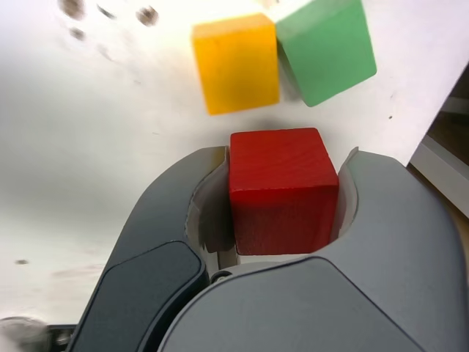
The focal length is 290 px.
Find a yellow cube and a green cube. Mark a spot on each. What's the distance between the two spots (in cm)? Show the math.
Yellow cube: at (235, 49), depth ≈ 13.9 cm
Green cube: at (325, 40), depth ≈ 14.1 cm
Offset in the image plane ≈ 4.5 cm
Depth offset = 14.1 − 13.9 = 0.2 cm
Straight-line distance = √(offset in the image plane² + depth offset²) = √(4.5² + 0.2²) = 4.5 cm
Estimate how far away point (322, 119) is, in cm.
21.1
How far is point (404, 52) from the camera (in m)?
0.187
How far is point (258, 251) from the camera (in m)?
0.120
